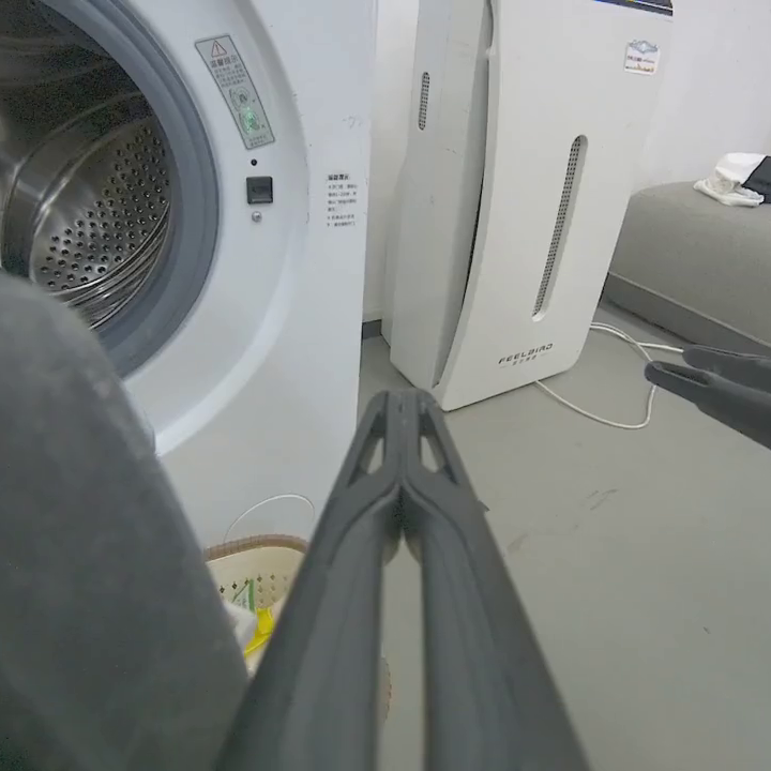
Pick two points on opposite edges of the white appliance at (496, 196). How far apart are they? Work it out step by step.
Actual size ~ 39.9 cm
Opposite edges: (400, 183), (623, 213)
Apparent size = sqrt((623 - 400)**2 + (213 - 183)**2) = 225 px
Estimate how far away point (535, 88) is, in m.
0.70
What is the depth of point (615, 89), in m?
0.77
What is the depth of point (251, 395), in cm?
51.1
